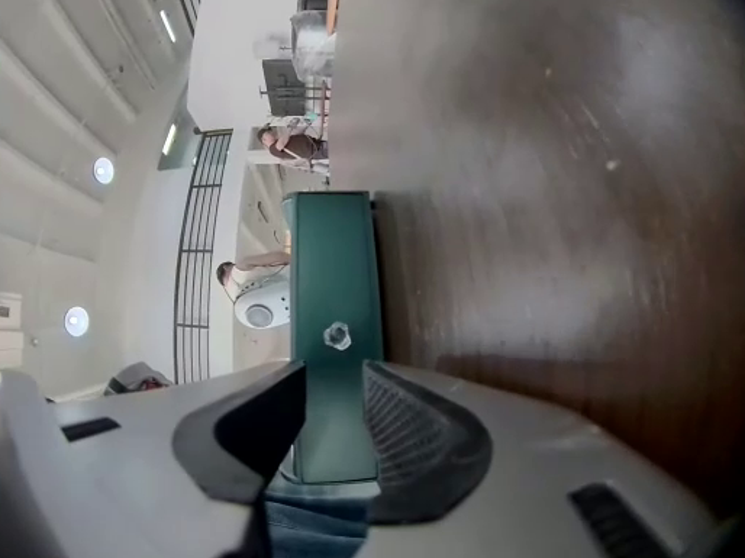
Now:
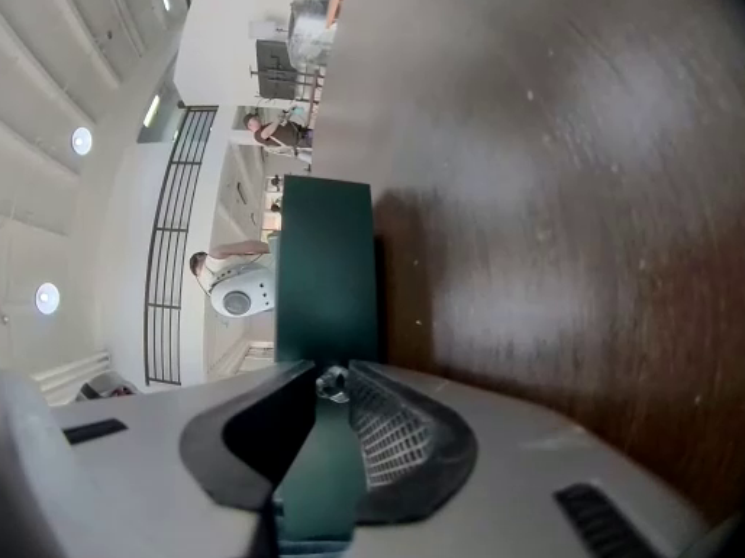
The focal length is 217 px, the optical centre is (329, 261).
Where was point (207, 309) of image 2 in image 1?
[235, 326]
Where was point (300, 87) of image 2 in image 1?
[310, 102]
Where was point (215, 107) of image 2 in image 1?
[230, 131]
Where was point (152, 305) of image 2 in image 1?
[181, 325]
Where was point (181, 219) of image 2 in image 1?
[206, 240]
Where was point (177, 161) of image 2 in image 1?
[198, 185]
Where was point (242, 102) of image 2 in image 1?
[256, 123]
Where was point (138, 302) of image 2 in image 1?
[167, 323]
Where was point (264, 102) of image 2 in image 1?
[276, 120]
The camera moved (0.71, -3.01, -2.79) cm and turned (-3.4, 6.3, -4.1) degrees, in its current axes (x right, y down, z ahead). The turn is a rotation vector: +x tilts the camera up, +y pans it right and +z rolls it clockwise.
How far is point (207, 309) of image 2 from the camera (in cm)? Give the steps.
Same point in image 1: (235, 326)
Lens distortion: too large to triangulate
Depth: about 395.1 cm
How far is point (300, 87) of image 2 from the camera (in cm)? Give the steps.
Same point in image 1: (310, 102)
Lens distortion: too large to triangulate
Depth: about 332.9 cm
